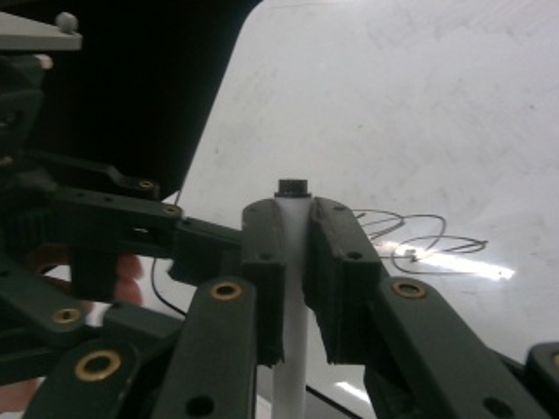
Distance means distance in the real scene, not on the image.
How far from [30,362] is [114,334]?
0.023m

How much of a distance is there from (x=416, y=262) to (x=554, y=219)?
0.063 metres

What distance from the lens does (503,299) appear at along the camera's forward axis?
17.7 cm

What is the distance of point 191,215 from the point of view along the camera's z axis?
32.9 centimetres

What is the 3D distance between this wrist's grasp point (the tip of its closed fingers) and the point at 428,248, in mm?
119

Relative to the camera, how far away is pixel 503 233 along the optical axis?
0.185 metres

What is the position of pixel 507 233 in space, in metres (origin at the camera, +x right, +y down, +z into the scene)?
(0.108, 0.011, 0.184)

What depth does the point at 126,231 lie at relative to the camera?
0.475 ft

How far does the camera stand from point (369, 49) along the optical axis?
0.876 ft

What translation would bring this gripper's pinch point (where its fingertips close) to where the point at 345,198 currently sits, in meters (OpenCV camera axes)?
(0.038, -0.014, 0.130)

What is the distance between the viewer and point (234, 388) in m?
0.050

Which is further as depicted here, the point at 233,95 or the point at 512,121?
the point at 233,95

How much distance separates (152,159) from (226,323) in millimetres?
422

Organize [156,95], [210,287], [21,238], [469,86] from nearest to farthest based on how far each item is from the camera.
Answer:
[210,287] → [21,238] → [469,86] → [156,95]

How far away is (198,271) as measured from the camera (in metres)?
0.143

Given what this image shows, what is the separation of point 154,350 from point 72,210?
0.098 m

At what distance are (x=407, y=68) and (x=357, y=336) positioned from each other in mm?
212

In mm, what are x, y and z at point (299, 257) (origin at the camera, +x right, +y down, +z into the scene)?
(5, 12, 98)

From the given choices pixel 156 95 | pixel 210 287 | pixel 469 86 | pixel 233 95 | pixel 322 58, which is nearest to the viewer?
pixel 210 287

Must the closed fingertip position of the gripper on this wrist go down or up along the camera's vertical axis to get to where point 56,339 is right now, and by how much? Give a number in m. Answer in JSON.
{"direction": "down", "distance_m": 0.025}

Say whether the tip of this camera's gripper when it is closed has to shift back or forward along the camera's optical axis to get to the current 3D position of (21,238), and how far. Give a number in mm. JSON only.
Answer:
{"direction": "forward", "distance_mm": 22}

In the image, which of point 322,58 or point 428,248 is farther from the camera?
point 322,58

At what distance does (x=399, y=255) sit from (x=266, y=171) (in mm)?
122

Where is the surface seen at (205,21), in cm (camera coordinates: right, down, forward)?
(-7.9, -20.1, 40.0)

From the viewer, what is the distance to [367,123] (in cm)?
25.0

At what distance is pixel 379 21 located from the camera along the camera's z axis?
0.269 m

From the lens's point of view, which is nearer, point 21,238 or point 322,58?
point 21,238
